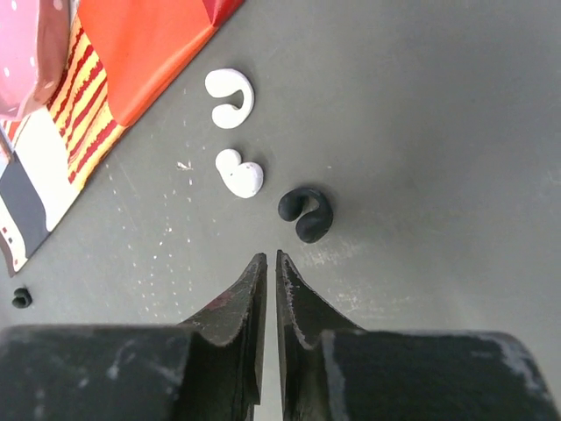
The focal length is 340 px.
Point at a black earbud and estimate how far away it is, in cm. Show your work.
Location: (314, 224)
Opposite edges: (290, 192), (325, 232)
Apparent size = √((325 - 290)² + (232 - 192)²) = 53 px
Actual size ≈ 2.5 cm
Depth = focal length × actual size / apparent size = 340 × 2.5 / 53 = 16.0 cm
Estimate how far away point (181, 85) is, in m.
0.190
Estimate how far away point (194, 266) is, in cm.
22.9
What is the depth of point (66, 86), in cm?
25.0
